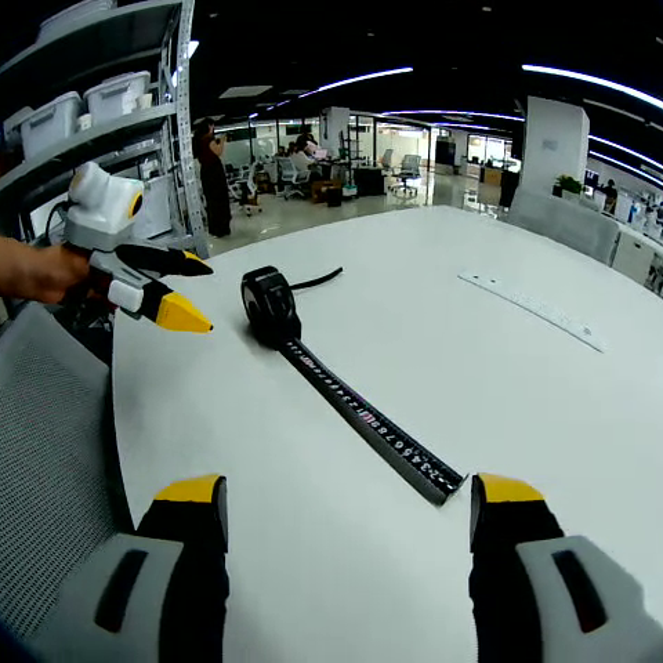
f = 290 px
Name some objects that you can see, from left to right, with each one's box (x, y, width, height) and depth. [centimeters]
1. white plastic storage bin: [133, 174, 40, 66], 94.8 cm
2. white office chair: [228, 163, 34, 54], 382.9 cm
3. black tape measure: [242, 267, 221, 239], 31.4 cm
4. white office chair: [276, 157, 33, 42], 446.2 cm
5. white office chair: [390, 155, 31, 41], 500.8 cm
6. white ruler: [459, 272, 146, 80], 36.8 cm
7. green potted plant: [552, 174, 31, 25], 235.2 cm

